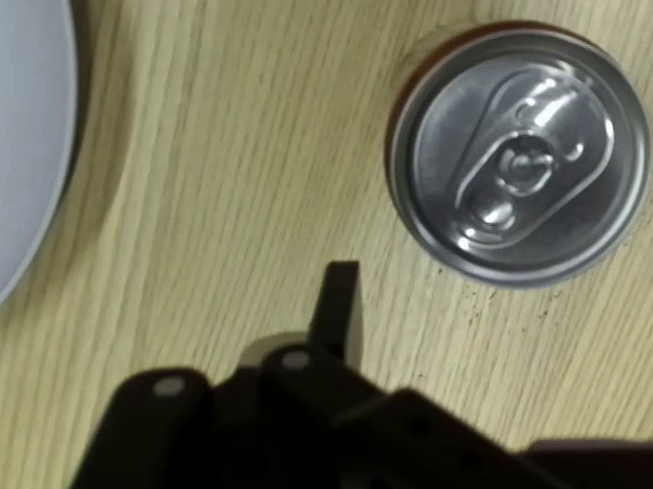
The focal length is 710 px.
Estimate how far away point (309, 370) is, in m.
0.109
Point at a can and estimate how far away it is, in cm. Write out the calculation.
Position in the image: (519, 141)
Edge pixels: (470, 277), (568, 32)
Span in pixels = √((568 − 470)² + (277 − 32)²) = 264 px
Actual span ≈ 5.4 cm
Depth = focal length × actual span ÷ span in pixels = 710 × 5.4 ÷ 264 = 14.5 cm
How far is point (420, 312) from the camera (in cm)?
26.6
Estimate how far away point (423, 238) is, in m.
0.151
